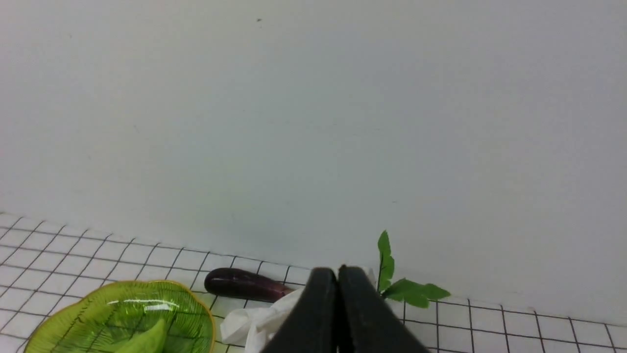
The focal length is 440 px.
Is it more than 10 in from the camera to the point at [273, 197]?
Yep.
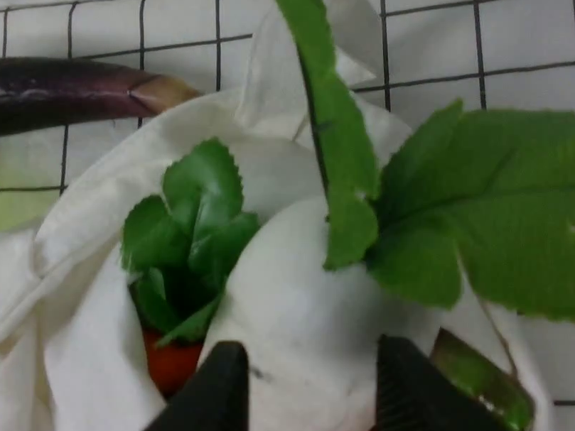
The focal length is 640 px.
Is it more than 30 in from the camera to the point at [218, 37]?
Nope.
